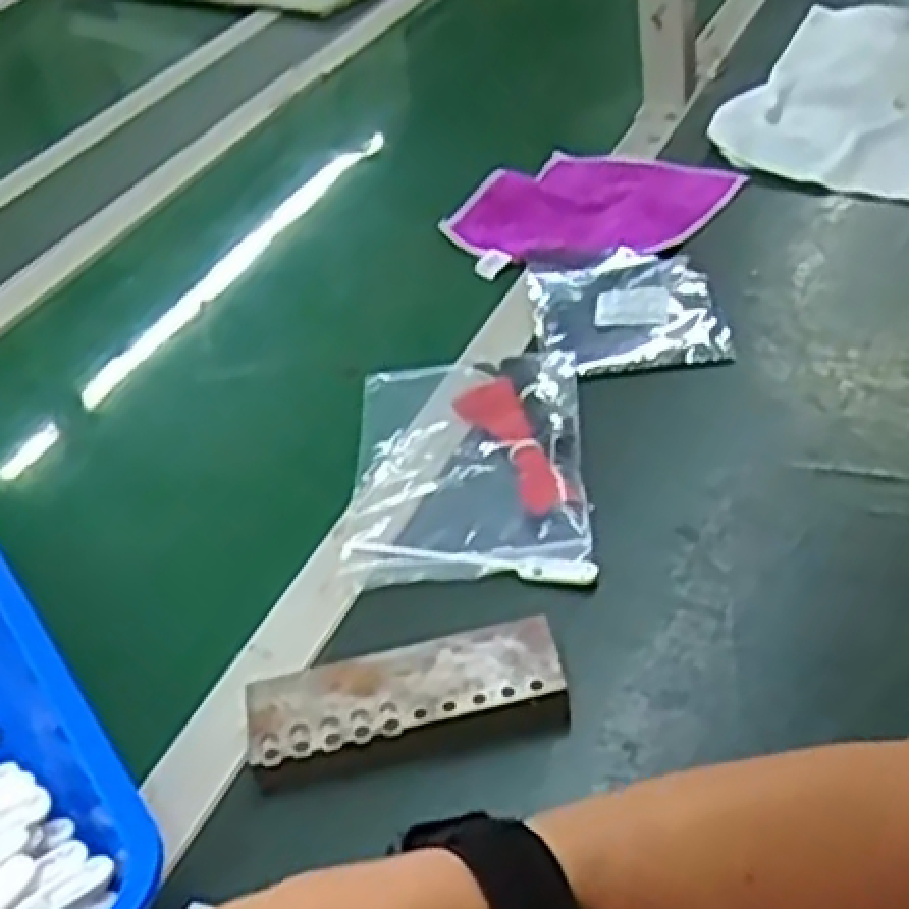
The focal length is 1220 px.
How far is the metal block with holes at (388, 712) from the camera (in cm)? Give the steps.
Edge pixels: (246, 741), (562, 658)
True span ~ 15.8 cm
Span in pixels = sqrt((562 - 246)**2 + (741 - 658)**2) = 327 px
Distance from the camera = focal length * true span / span in pixels = 1220 * 15.8 / 327 = 58.9 cm
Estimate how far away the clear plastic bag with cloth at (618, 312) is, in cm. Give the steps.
Edge pixels: (534, 335), (722, 315)
True span ~ 13.1 cm
Span in pixels = sqrt((722 - 534)**2 + (335 - 315)**2) = 189 px
Distance from the camera = focal length * true span / span in pixels = 1220 * 13.1 / 189 = 84.6 cm
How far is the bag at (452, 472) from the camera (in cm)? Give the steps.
Edge pixels: (340, 520), (591, 520)
True span ~ 15.1 cm
Span in pixels = 591 - 340 = 251 px
Distance from the camera = focal length * true span / span in pixels = 1220 * 15.1 / 251 = 73.4 cm
